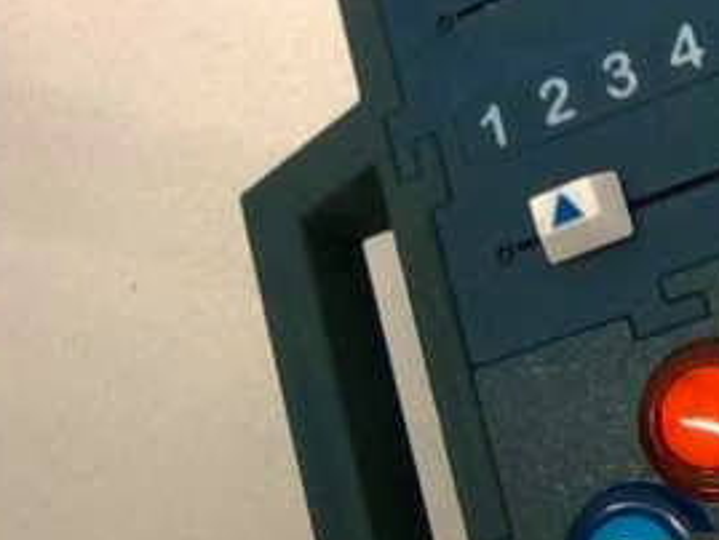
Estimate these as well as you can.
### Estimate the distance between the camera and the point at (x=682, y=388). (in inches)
8.4 inches

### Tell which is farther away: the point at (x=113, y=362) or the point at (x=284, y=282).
The point at (x=113, y=362)

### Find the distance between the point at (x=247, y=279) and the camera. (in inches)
15.1 inches

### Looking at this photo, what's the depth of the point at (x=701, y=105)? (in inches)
8.9 inches

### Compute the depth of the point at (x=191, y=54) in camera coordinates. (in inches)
16.2 inches

